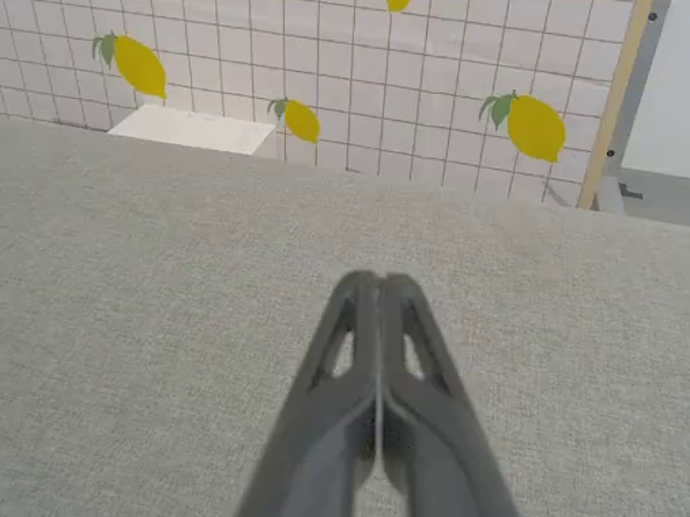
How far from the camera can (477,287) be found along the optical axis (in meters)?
0.348

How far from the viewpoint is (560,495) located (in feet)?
0.814

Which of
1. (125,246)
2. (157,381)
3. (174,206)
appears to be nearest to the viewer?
(157,381)

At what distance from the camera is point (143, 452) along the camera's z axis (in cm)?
25.6

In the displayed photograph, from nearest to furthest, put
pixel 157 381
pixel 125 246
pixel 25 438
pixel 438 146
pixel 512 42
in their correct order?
pixel 25 438
pixel 157 381
pixel 125 246
pixel 512 42
pixel 438 146

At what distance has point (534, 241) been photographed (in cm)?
39.1

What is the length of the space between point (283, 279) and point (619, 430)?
0.170 m

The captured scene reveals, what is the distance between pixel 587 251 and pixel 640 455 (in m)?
0.150

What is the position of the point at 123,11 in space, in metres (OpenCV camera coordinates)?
(-0.321, -0.358, 0.957)

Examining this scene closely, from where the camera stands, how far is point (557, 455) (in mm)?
262

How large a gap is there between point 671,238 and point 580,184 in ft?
1.775

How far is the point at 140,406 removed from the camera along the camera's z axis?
0.274 metres

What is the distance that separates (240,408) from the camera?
274 millimetres

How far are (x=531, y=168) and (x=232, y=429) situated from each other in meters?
0.757

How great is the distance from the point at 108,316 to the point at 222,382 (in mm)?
70

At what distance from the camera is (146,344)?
0.985ft

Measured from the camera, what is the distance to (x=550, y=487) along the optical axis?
0.822 feet

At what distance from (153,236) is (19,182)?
111 millimetres

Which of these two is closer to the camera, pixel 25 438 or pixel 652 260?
pixel 25 438

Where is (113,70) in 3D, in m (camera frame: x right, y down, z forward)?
(-0.353, -0.289, 1.016)

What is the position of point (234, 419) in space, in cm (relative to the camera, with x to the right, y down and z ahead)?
(-4.4, 6.4, 27.0)

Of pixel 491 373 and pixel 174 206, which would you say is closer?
pixel 491 373

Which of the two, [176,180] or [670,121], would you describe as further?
[670,121]
